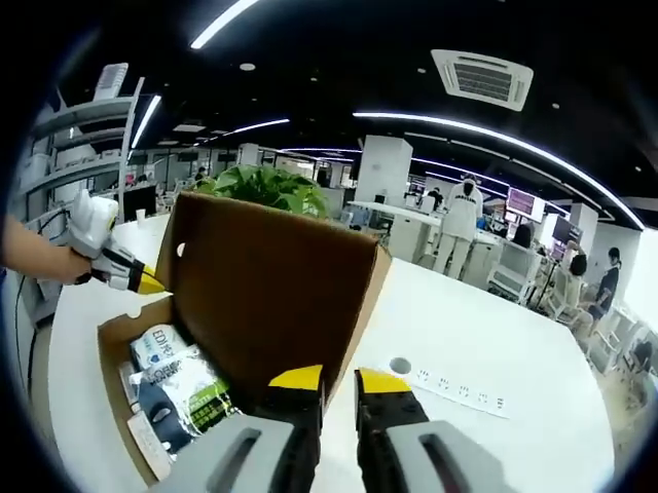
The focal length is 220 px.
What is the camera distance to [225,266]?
19.2 centimetres

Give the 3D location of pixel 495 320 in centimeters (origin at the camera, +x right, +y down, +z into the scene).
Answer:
(47.8, 16.8, 52.1)

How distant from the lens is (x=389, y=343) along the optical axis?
1.314 ft

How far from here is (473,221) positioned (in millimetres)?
2177

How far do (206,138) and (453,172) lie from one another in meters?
7.442

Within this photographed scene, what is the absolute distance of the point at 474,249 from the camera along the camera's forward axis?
2.413 m

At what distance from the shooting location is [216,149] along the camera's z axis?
5241 mm

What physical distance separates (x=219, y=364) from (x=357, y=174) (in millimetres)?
6049

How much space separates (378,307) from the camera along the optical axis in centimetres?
52.2

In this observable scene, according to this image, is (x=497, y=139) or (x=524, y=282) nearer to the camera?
(x=524, y=282)

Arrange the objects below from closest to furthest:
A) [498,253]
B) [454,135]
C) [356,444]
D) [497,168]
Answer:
[356,444] → [498,253] → [454,135] → [497,168]

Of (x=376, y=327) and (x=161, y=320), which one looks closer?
(x=161, y=320)

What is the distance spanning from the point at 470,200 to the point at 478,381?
2.441m

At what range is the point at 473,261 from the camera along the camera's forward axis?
8.038ft

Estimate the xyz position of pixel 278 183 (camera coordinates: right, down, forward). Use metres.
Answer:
(-0.147, -0.202, 0.489)

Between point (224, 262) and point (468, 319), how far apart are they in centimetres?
59.4

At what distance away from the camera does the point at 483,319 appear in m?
0.522
